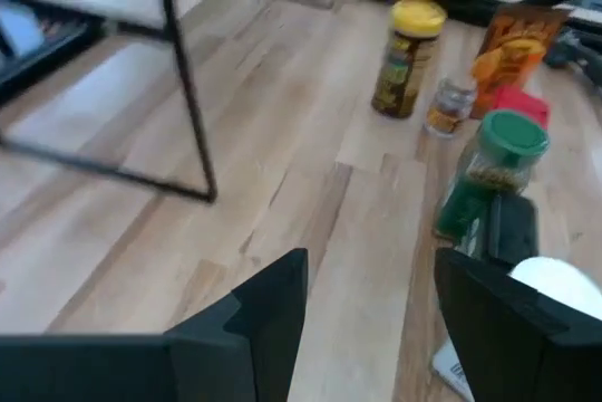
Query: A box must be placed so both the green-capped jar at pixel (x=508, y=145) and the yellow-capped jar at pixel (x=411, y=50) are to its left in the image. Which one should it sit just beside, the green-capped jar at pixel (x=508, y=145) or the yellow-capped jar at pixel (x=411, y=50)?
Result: The green-capped jar.
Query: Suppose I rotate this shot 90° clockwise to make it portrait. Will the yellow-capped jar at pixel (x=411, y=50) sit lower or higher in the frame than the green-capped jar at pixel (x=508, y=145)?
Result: Higher.
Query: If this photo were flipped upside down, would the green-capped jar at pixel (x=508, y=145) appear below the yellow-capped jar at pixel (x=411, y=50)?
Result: No.
